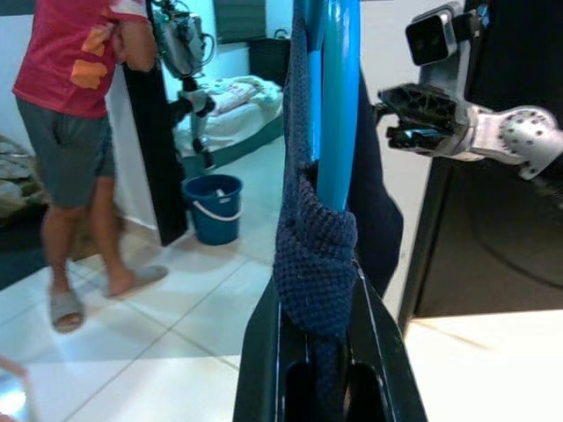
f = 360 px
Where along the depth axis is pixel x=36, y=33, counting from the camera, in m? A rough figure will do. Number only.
0.96
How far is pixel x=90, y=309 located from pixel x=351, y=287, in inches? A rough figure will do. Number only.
57
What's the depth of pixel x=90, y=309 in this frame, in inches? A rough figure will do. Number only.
50
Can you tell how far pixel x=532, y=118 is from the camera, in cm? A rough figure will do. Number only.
36
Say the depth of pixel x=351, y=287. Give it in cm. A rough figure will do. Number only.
7
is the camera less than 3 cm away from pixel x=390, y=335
no
